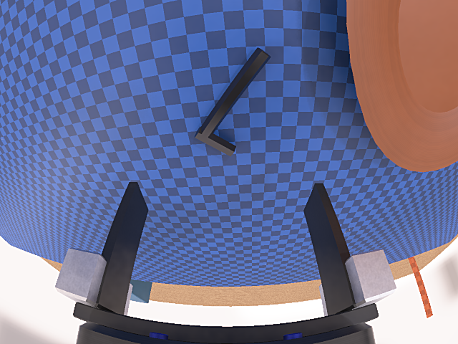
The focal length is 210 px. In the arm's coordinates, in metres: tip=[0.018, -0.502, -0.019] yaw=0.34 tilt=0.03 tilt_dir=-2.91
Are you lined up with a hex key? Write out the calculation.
Hex key: pixel (229, 101)
Going straight down, the gripper lands at: (227, 159)
Gap right in the image ≈ 0.000 m
Gap up in the image ≈ 0.037 m
Image right, in the arm's axes = (cos(yaw), sin(yaw)) = (cos(0.34), sin(0.34)) = (0.943, 0.333)
Image up, in the arm's axes = (-sin(yaw), cos(yaw)) = (-0.333, 0.943)
Move = gap right × image right + gap up × image up = 0.000 × (0.943, 0.333) + 0.037 × (-0.333, 0.943) = (-0.012, 0.035) m
New position = tip + move = (0.018, -0.502) + (-0.012, 0.035) = (0.006, -0.467) m
Length of the move = √((-0.012)² + 0.035²) = 0.037 m
Lined up (within 0.02 m)? 0.037 ≥ 0.02, so no
